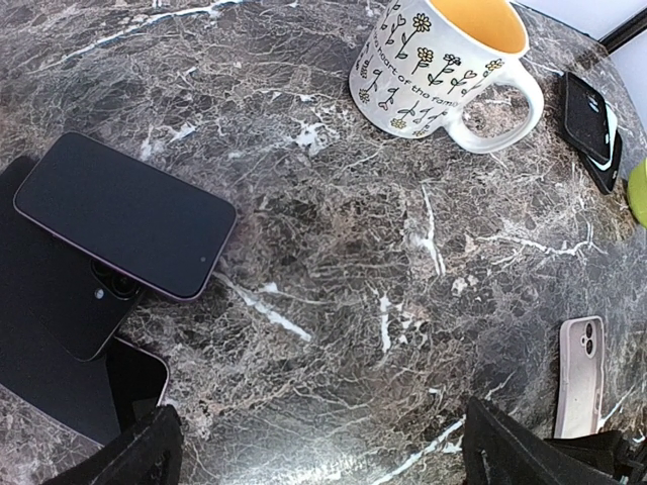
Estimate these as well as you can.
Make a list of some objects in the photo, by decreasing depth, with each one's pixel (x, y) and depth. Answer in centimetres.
black smartphone: [604, 176]; 32.9 cm
black smartphone: [584, 118]; 32.8 cm
white smartphone: [581, 341]; 27.8 cm
black smartphone: [167, 233]; 19.4 cm
white floral mug: [414, 75]; 19.0 cm
black smartphone: [47, 282]; 17.0 cm

